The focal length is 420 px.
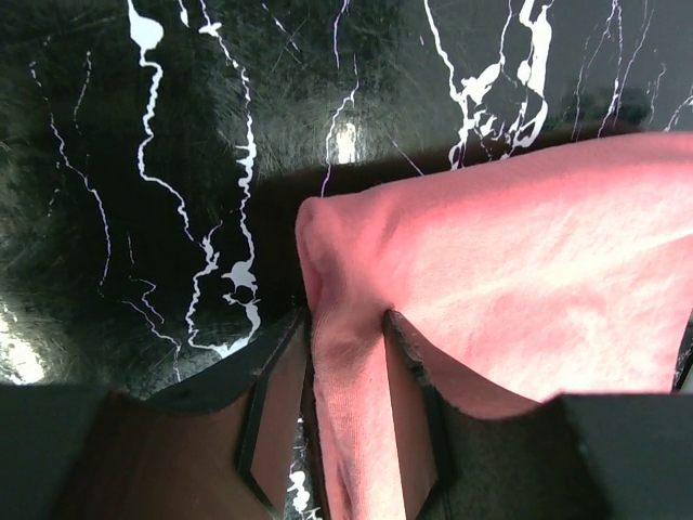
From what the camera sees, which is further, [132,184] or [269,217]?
[269,217]

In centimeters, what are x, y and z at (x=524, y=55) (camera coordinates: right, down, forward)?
(6.7, -7.9, 15.9)

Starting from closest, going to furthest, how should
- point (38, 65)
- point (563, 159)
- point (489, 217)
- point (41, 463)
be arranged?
1. point (41, 463)
2. point (38, 65)
3. point (489, 217)
4. point (563, 159)

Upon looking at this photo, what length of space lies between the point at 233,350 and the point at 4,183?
0.258ft

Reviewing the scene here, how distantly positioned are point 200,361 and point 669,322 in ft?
0.91

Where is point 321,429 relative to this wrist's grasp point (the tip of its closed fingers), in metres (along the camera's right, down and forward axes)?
(-0.008, 0.041, 0.004)

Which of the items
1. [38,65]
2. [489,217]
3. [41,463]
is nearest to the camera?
[41,463]

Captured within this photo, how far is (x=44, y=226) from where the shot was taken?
0.10 metres

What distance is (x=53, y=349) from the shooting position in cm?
11.3

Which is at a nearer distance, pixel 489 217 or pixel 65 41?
pixel 65 41

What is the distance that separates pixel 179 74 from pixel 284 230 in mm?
53

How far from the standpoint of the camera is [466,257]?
152 mm

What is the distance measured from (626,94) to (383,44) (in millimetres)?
148

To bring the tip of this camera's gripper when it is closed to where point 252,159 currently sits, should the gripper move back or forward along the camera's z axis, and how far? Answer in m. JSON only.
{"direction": "back", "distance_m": 0.028}

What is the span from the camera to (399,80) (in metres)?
0.14

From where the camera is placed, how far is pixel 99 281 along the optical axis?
0.11 metres

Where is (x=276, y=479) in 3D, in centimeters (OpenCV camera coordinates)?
(-1.7, 5.1, 9.9)

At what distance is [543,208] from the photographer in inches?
6.31

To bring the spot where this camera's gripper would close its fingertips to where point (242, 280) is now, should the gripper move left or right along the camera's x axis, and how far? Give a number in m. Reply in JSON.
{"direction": "left", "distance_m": 0.032}

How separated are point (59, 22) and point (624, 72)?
22.3cm

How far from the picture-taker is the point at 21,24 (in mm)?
85

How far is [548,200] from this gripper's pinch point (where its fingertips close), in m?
0.09

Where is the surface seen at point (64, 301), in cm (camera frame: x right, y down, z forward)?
(-7.4, 1.0, 10.9)

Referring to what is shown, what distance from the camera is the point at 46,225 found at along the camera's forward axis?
0.10 metres

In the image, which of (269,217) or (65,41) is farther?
(269,217)

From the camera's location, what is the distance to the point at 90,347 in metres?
0.12

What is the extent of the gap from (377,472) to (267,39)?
0.488ft
